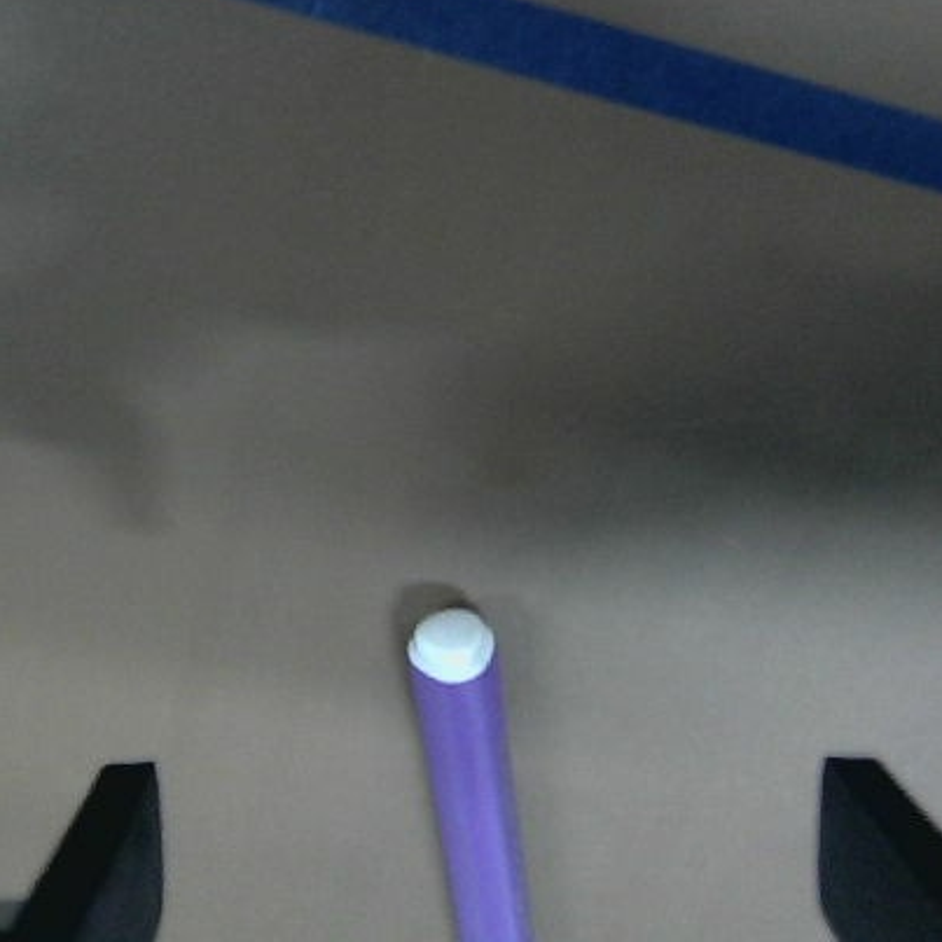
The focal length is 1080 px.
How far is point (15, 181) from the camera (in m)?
0.161
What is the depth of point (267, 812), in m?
0.218
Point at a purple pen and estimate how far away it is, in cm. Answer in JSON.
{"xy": [454, 667], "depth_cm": 18.7}
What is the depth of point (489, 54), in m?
0.154
